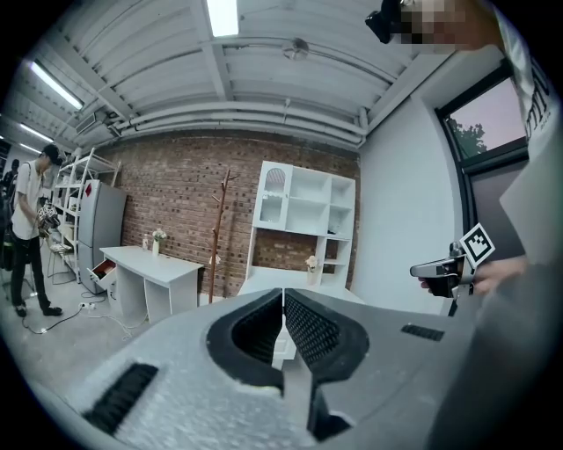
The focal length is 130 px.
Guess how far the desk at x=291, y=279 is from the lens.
The desk at x=291, y=279 sits about 1.33 metres away.
